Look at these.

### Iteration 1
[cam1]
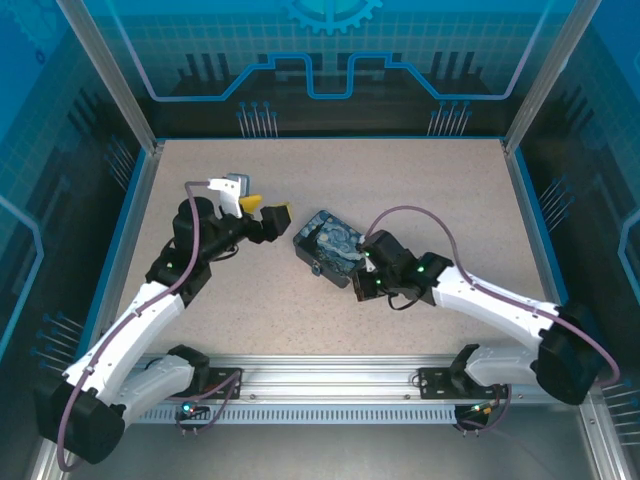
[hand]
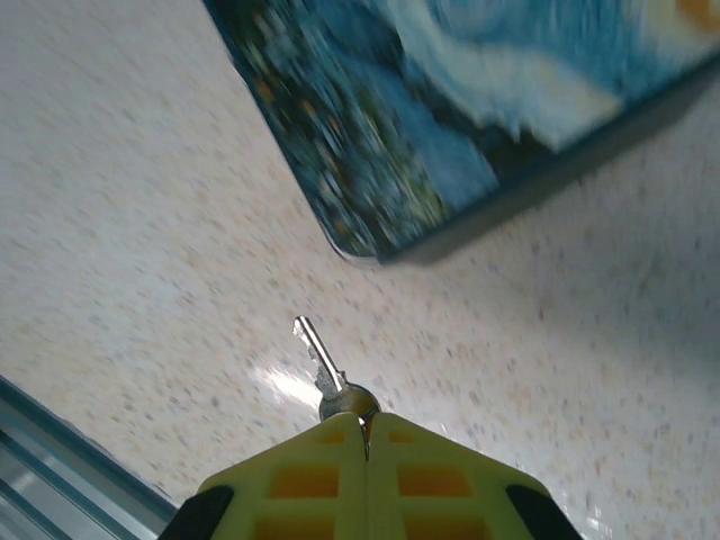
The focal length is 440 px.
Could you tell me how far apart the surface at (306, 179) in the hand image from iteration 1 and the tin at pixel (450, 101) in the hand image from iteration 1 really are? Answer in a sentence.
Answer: I get 4.7 cm.

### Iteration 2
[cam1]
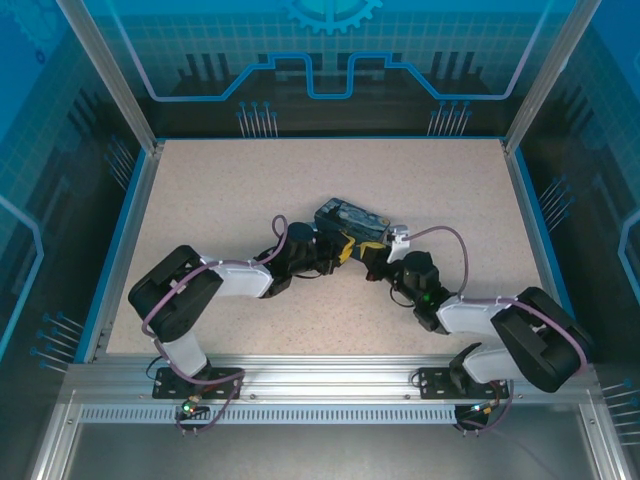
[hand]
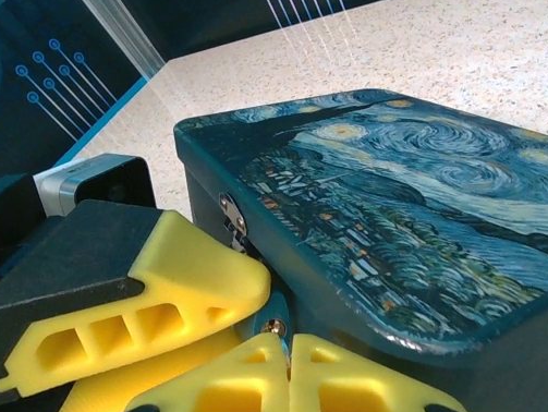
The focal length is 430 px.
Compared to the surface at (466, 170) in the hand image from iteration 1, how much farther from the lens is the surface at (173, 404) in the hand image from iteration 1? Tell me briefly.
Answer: 12.6 cm more distance.
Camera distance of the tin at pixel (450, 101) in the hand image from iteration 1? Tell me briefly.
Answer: Around 11.8 cm.
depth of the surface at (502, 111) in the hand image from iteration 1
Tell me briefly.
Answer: Maybe 11.3 cm.
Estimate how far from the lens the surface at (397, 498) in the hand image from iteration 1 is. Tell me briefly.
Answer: Around 6.1 cm.
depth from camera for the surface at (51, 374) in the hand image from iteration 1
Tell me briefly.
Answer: Roughly 27.7 cm.
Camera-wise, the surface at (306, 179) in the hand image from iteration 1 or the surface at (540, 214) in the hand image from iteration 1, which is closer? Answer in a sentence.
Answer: The surface at (306, 179) in the hand image from iteration 1 is nearer.
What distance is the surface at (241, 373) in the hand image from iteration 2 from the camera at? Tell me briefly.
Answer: 7.4 cm or so.
